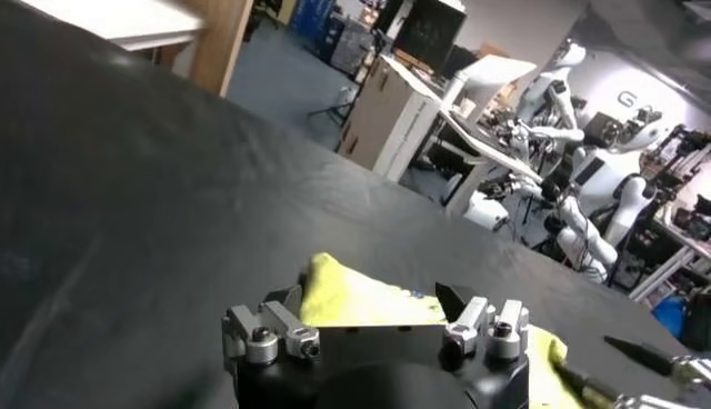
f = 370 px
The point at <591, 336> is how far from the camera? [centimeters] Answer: 52.6 cm
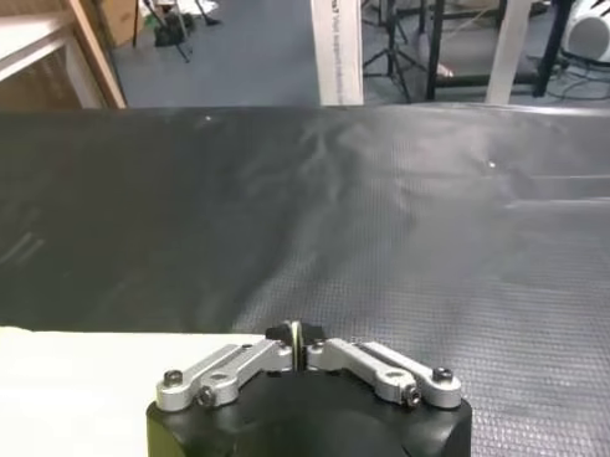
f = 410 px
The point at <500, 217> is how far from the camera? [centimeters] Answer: 29.0 cm
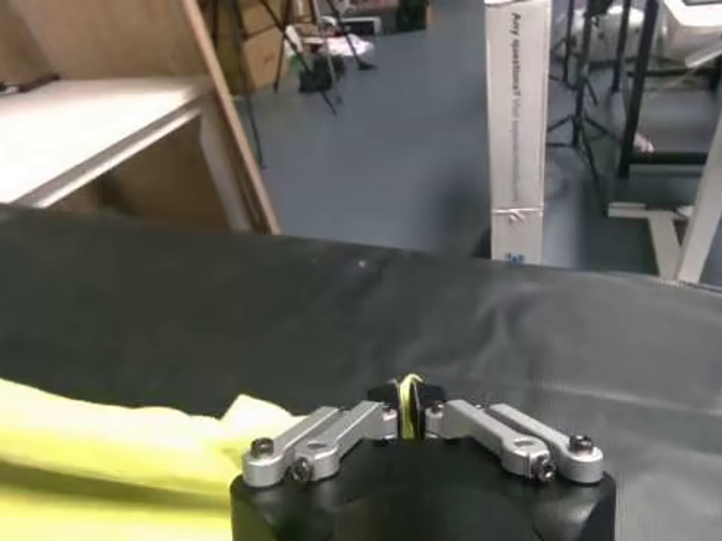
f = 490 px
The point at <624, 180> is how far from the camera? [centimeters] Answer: 187.7 cm
